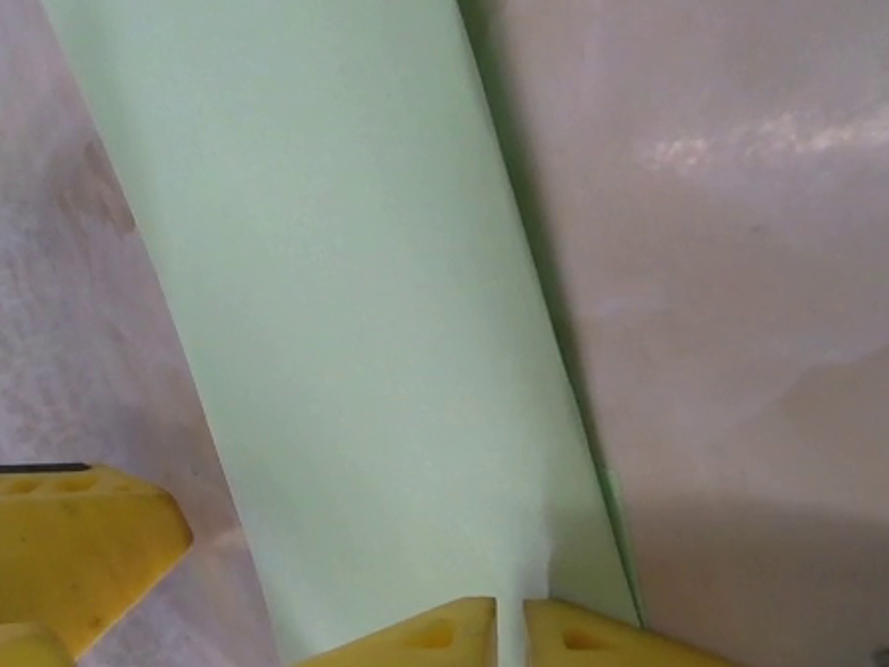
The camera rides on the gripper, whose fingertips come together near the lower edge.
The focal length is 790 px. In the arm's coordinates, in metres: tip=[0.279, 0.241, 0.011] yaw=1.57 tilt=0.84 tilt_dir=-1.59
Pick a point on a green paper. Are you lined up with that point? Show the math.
Green paper: at (254, 12)
Spot straight below the gripper: (530, 626)
Gap right in the picture: about -0.048 m
Gap up in the picture: about 0.067 m
Picture right, in the arm's axes = (cos(yaw), sin(yaw)) = (cos(1.57), sin(1.57)) = (0.001, 1.000)
Picture up, in the arm's axes = (-sin(yaw), cos(yaw)) = (-1.000, 0.001)
Move = gap right * picture right + gap up * picture up = -0.048 * (0.001, 1.000) + 0.067 * (-1.000, 0.001) = (-0.067, -0.048) m
Target = tip + move = (0.279, 0.241) + (-0.067, -0.048) = (0.212, 0.193) m
Distance to move = sqrt((-0.067)^2 + (-0.048)^2) = 0.082 m
Lined up (within 0.02 m)? 0.082 >= 0.02, so no
